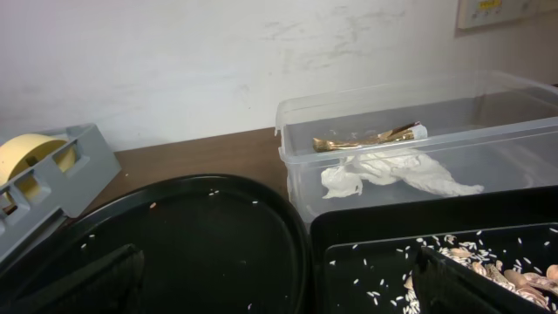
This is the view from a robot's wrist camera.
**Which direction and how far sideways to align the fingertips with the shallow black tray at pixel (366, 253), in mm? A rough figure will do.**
93 millimetres to the right

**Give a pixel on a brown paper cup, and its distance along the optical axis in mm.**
brown paper cup not visible

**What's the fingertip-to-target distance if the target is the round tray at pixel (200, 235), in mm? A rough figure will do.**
roughly 291 millimetres

